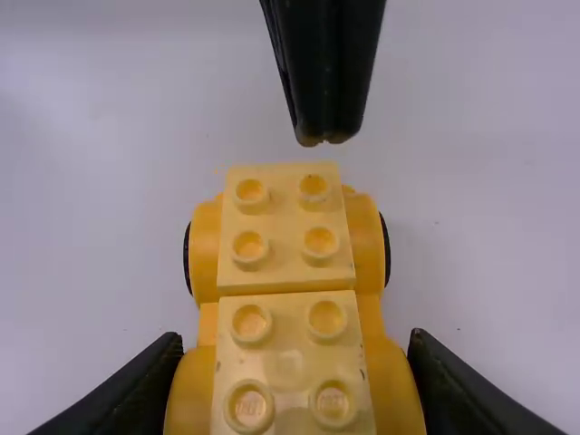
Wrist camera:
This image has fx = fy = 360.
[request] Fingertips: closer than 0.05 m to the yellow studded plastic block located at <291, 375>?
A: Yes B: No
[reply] A: Yes
